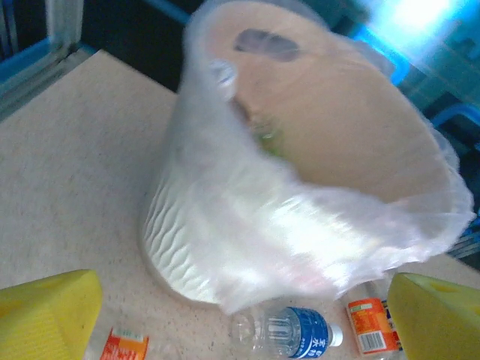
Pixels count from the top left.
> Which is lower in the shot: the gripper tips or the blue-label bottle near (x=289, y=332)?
The blue-label bottle near (x=289, y=332)
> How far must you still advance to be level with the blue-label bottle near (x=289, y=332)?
17.6 cm
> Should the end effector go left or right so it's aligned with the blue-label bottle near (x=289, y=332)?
Right
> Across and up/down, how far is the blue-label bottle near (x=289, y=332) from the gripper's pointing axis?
5.9 cm to the right; 27.1 cm down
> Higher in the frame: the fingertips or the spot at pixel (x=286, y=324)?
The fingertips
